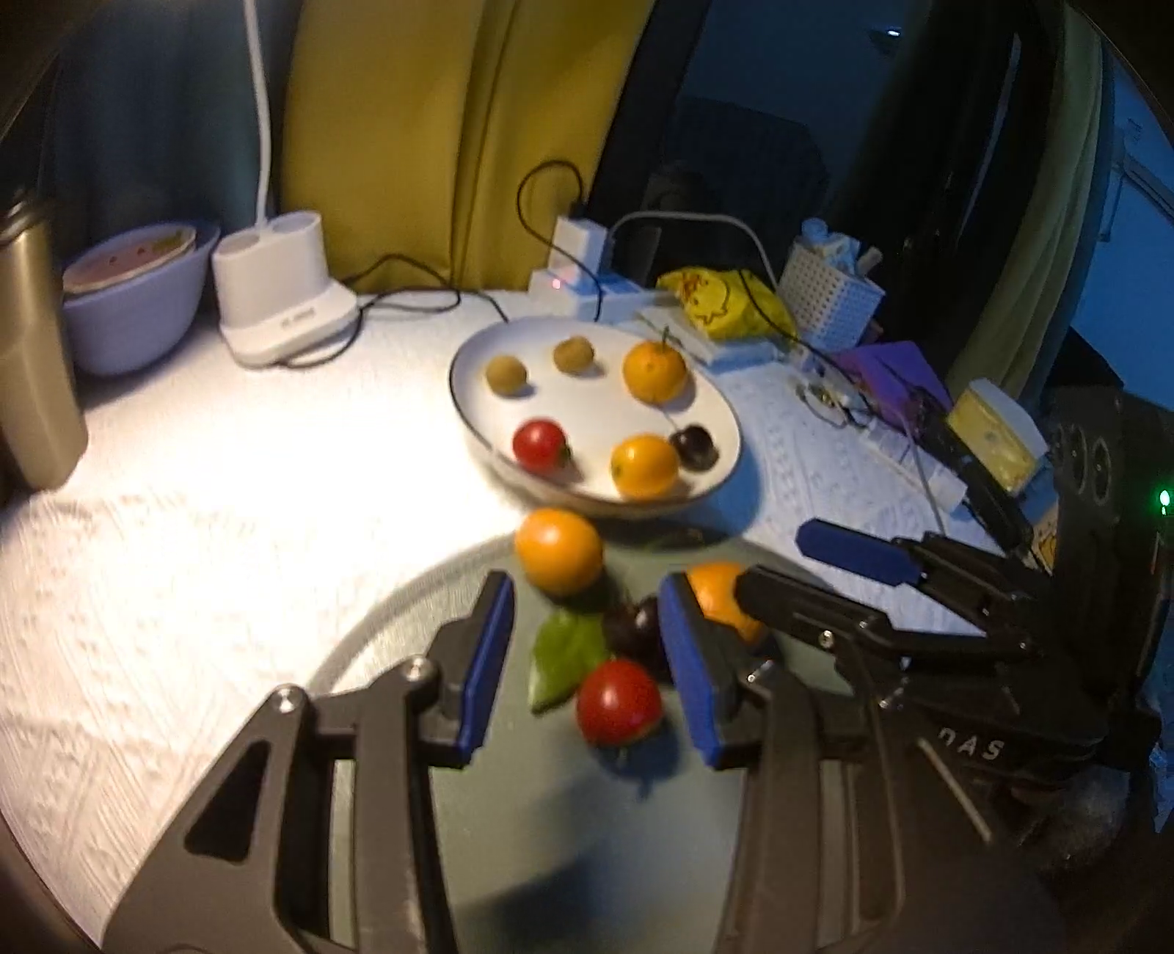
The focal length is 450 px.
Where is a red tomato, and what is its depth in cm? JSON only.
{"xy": [540, 445], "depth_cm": 21.7}
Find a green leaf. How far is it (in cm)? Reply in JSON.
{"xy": [566, 654], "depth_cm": 16.5}
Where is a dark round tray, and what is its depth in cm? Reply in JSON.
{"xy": [529, 808], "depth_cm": 12.1}
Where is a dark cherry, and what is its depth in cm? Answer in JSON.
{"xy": [635, 626], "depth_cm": 15.9}
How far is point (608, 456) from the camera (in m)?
0.26
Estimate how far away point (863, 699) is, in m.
0.07
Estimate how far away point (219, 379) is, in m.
0.22
